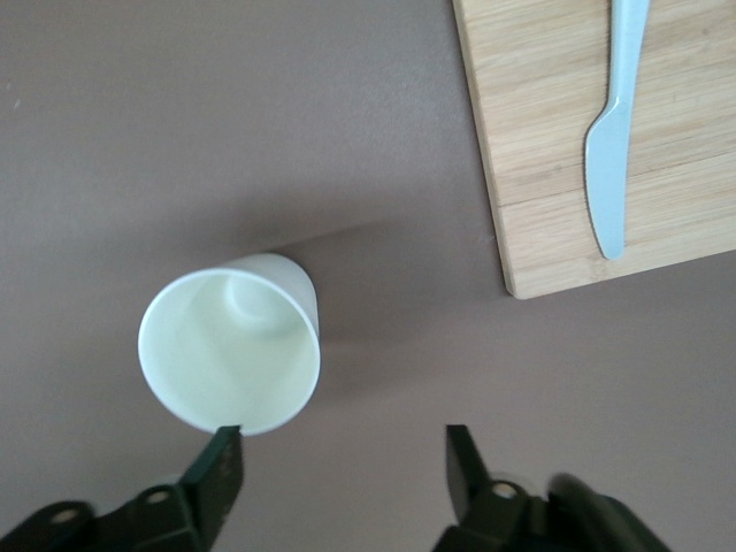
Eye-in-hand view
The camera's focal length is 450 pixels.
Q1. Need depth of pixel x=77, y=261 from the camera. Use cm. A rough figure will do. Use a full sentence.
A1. From the viewpoint of this photo, pixel x=77, y=261 is 26 cm away.

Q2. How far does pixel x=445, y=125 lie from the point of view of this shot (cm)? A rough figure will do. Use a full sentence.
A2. Pixel x=445, y=125 is at a depth of 24 cm.

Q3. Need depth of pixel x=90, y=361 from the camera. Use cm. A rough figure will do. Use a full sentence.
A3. From the viewpoint of this photo, pixel x=90, y=361 is 27 cm away.

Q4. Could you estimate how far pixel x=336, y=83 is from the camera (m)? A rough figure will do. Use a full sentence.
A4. The range from the camera to pixel x=336, y=83 is 0.24 m.

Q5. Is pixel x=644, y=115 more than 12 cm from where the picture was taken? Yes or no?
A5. yes

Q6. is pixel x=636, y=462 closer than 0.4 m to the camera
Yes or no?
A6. yes

